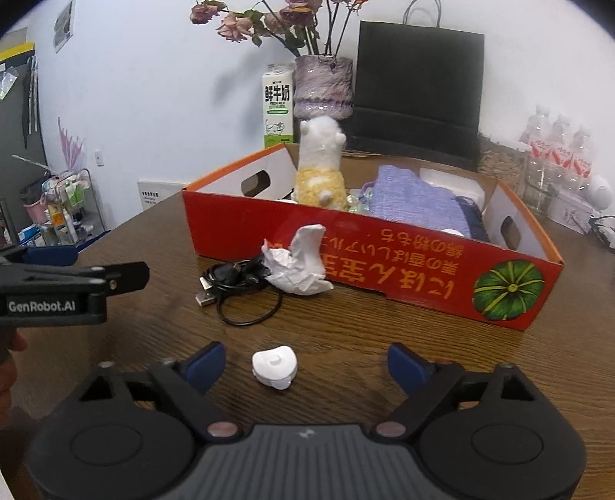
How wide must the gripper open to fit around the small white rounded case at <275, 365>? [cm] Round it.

3cm, roughly.

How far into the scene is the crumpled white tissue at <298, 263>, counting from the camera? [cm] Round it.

It's roughly 20cm from the lens.

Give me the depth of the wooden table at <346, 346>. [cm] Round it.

About 19cm.

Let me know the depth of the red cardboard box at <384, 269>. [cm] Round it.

21cm, roughly.

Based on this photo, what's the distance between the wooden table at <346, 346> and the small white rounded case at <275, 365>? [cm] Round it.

Roughly 6cm.

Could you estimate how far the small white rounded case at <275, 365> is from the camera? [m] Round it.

The small white rounded case at <275, 365> sits about 0.16m away.

